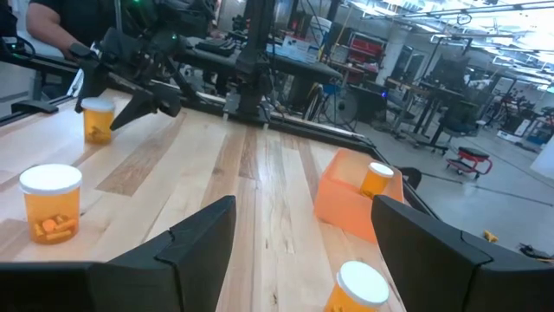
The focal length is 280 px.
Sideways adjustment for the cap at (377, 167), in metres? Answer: right: 0.176 metres
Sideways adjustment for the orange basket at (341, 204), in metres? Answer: right: 0.086 metres
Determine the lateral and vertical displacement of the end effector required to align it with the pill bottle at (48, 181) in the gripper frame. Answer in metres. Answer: left: 0.217 metres, down: 0.054 metres
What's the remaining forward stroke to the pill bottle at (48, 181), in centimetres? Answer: 13.2 centimetres
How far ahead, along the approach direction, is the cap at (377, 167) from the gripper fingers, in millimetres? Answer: 386 millimetres
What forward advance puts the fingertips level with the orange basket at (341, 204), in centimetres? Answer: 27.6 centimetres
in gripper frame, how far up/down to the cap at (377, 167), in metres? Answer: down: 0.146 metres
